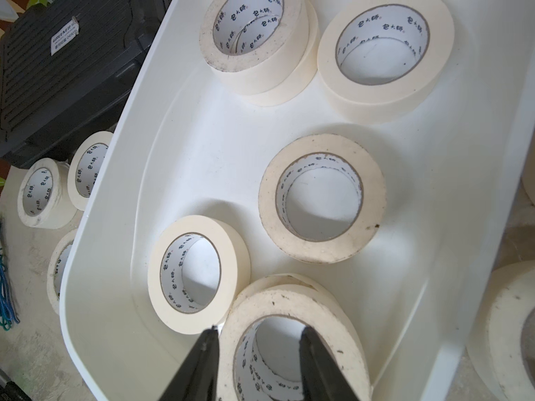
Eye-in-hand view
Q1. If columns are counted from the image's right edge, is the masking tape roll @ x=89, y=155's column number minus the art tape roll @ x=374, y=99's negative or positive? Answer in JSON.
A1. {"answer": "positive"}

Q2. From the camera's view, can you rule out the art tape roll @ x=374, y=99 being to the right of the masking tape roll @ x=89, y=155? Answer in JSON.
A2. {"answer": "no"}

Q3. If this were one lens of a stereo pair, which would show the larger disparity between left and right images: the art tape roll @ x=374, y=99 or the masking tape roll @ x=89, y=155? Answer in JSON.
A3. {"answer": "the art tape roll"}

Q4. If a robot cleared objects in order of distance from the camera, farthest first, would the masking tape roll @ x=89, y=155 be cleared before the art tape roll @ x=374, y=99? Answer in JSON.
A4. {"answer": "yes"}

